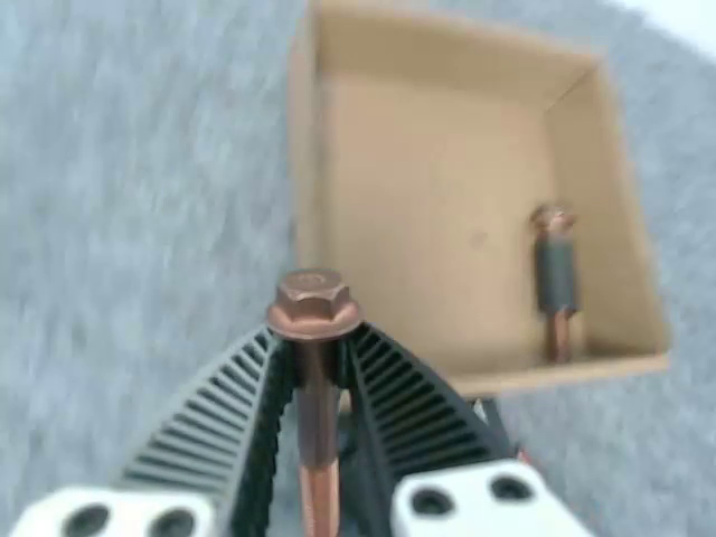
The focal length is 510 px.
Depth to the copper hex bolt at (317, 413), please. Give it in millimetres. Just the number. 121
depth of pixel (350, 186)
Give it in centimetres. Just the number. 26
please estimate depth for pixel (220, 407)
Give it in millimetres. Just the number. 90
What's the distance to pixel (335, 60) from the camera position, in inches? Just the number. 10
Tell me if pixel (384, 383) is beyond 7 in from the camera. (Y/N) N.
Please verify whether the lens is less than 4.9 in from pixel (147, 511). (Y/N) Y.
